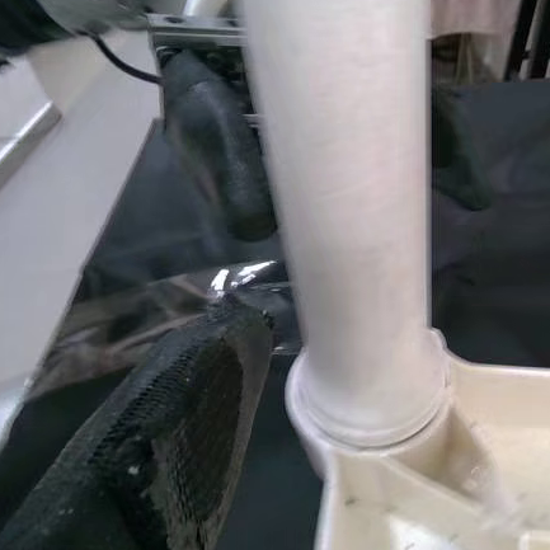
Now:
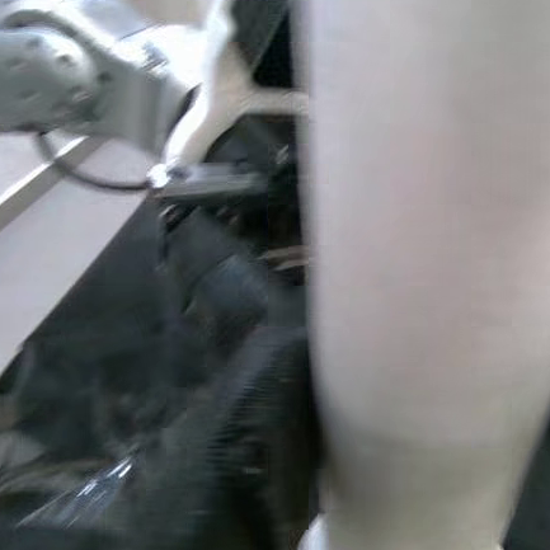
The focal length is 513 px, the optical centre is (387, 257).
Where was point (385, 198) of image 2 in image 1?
out of view
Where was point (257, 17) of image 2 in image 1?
out of view
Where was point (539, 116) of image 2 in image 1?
out of view
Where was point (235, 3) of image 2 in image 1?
out of view
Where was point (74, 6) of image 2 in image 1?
out of view
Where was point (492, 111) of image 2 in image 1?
out of view
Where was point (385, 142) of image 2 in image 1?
out of view
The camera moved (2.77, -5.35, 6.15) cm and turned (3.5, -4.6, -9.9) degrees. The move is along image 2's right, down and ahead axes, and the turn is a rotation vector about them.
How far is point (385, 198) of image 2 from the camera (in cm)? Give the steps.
In image 1: out of view, so can't triangulate
Depth ≈ 5.4 cm
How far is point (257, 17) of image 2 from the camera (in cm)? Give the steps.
In image 1: out of view, so can't triangulate
Depth ≈ 13.7 cm
